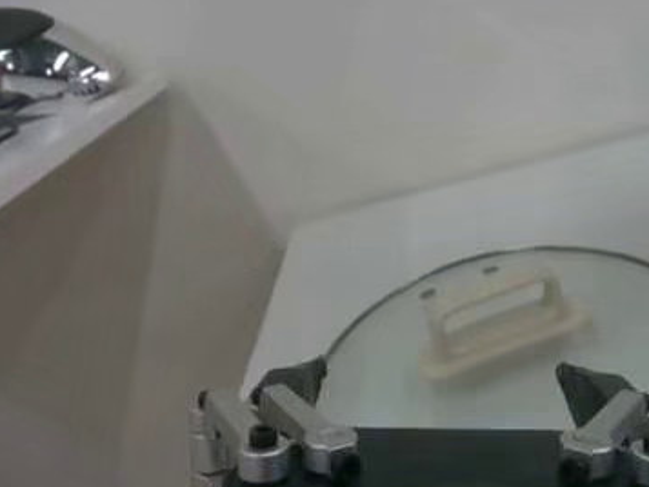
- Camera distance of the cream handle at column 499, row 317?
Options: 14.8 inches | 28.1 inches | 101.7 inches | 53.5 inches
- 14.8 inches
- The point at column 337, row 139 — depth?
Options: 25.8 inches | 5.5 inches | 11.9 inches
- 25.8 inches
- Kindly provide the distance between the point at column 20, row 40 and the cream handle at column 499, row 317.
Options: 11.3 inches | 19.3 inches | 6.6 inches
- 19.3 inches
- For this image, determine the depth of the point at column 279, row 73.
Options: 12.3 inches | 24.7 inches | 49.6 inches
- 24.7 inches
- how far away is the point at column 279, row 73 from the point at column 173, row 293
Options: 12.0 inches | 2.3 inches | 4.0 inches | 6.9 inches
- 12.0 inches
- So how far away from us is the point at column 26, row 62 in this picture?
Options: 23.1 inches | 12.4 inches | 3.5 inches | 6.6 inches
- 23.1 inches
